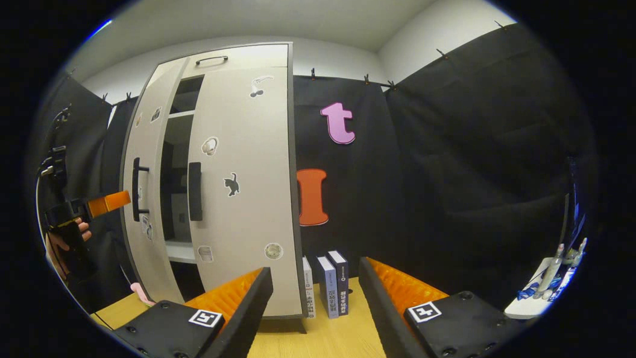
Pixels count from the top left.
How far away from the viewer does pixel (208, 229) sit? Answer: ~41.0 cm
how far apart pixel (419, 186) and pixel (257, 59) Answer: ~106.7 cm
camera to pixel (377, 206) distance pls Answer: ~108.5 cm
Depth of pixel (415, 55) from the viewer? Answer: ~144.9 cm
